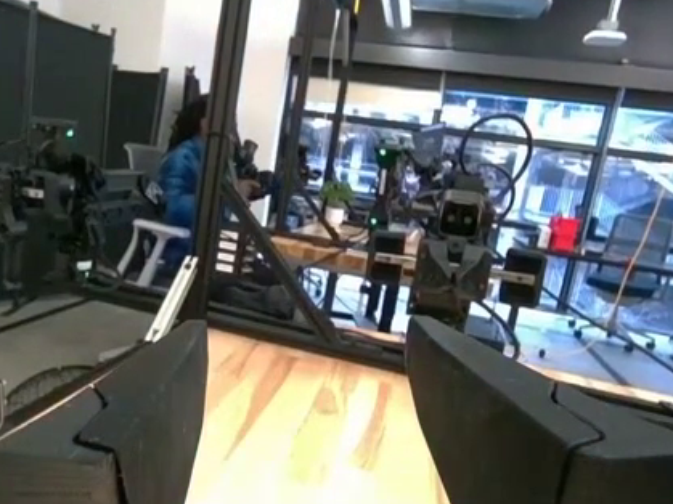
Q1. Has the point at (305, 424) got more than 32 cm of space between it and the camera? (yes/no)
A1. Yes

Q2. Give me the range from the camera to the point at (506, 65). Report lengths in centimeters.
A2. The distance from the camera to the point at (506, 65) is 418.7 cm.

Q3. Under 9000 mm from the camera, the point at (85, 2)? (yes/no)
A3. Yes

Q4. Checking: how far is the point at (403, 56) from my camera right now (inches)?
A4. The camera sees the point at (403, 56) at a depth of 166.5 in.

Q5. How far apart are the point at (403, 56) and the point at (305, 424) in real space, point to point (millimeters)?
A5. Measured point to point, the point at (403, 56) and the point at (305, 424) are 4090 mm apart.

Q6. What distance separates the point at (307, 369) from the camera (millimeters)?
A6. The distance from the camera to the point at (307, 369) is 707 mm.

